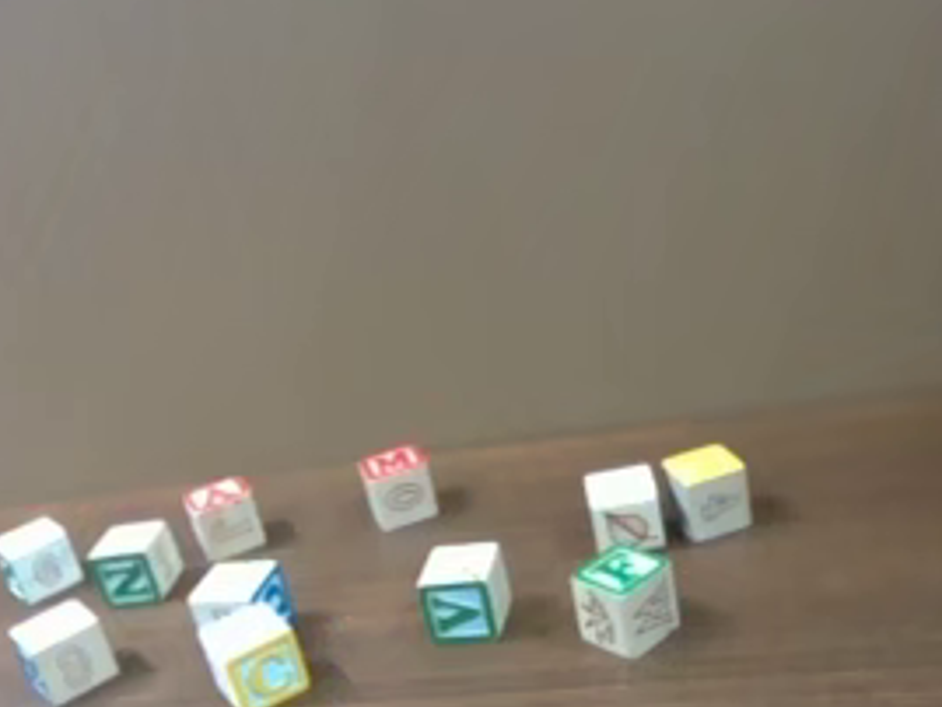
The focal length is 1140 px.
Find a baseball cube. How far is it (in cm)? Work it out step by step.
Location: (621, 586)
Endpoints: (616, 547), (636, 657)
Apparent span = sqrt((636 - 616)^2 + (657 - 547)^2) = 112 px
Physical span ≈ 4.3 cm
Distance from the camera = focal length * physical span / apparent span = 1140 * 4.3 / 112 = 43.8 cm
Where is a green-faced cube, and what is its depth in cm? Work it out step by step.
Location: (463, 572)
Endpoints: (463, 544), (463, 642)
Apparent span = 642 - 544 = 98 px
Physical span ≈ 4.0 cm
Distance from the camera = focal length * physical span / apparent span = 1140 * 4.0 / 98 = 46.5 cm
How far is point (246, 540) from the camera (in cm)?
57.5
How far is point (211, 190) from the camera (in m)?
0.59
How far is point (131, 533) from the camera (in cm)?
55.0
